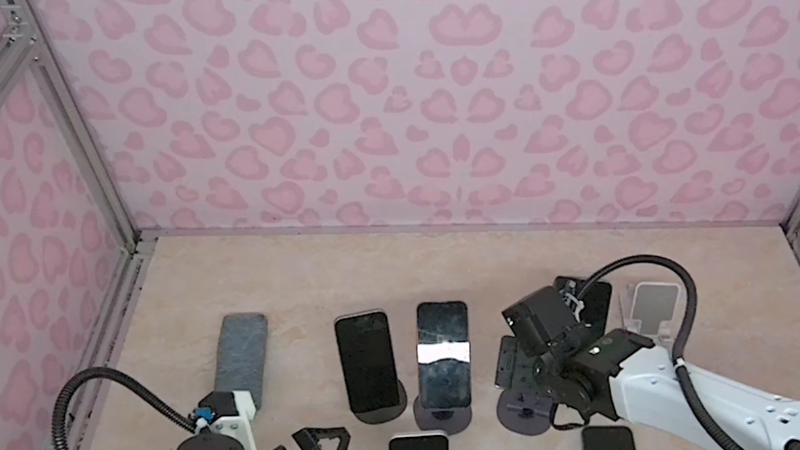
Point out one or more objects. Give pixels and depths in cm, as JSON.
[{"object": "phone on left rear stand", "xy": [365, 344], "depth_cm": 91.3}, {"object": "purple-edged phone with glare", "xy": [444, 350], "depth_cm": 94.4}, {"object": "black left rear stand", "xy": [382, 415], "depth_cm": 100.2}]
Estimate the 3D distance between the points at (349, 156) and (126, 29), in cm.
36.9
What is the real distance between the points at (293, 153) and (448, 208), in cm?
28.5
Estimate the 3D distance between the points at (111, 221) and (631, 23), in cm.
89.4
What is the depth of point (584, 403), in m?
0.66
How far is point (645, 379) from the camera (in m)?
0.62
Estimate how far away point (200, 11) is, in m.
0.95
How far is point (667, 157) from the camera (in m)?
1.16
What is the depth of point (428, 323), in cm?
93.4
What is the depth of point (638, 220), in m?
1.26
